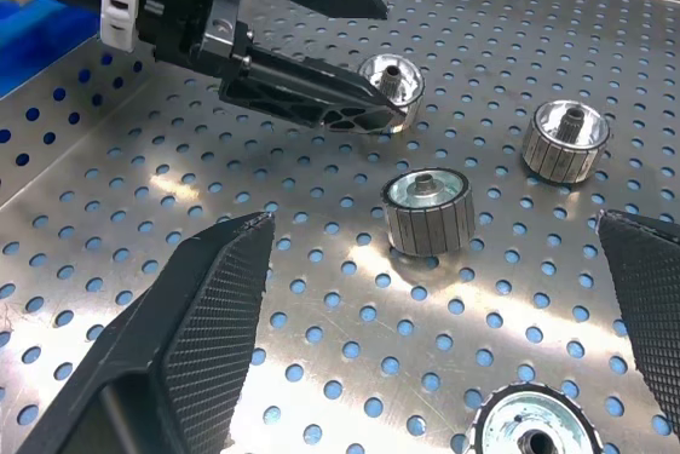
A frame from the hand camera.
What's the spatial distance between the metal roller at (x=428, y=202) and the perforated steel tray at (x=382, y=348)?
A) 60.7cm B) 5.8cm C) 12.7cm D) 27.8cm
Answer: B
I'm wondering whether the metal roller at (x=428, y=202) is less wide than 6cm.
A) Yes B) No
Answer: A
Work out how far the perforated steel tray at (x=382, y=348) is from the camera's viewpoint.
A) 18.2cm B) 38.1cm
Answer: A
